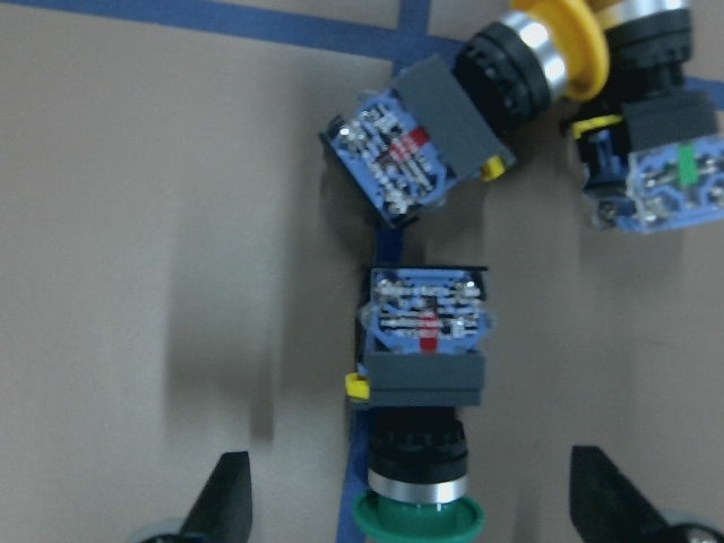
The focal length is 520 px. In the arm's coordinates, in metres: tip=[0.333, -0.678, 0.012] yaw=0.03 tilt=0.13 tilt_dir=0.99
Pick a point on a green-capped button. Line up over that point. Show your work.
Green-capped button: at (421, 373)
Where the gripper would land: (405, 461)
Error right in the image ≈ 0.003 m
Error up in the image ≈ 0.030 m
Image right, in the arm's axes = (cos(yaw), sin(yaw)) = (cos(0.03), sin(0.03)) = (1.000, 0.030)
Image up, in the arm's axes = (-sin(yaw), cos(yaw)) = (-0.030, 1.000)
Move = error right * image right + error up * image up = 0.003 * (1.000, 0.030) + 0.030 * (-0.030, 1.000) = (0.002, 0.030) m
Goal = tip + move = (0.333, -0.678) + (0.002, 0.030) = (0.335, -0.648) m
Distance to move = sqrt(0.002^2 + 0.030^2) = 0.030 m
Lined up to begin with (within 0.02 m)? 0.030 >= 0.02, so no
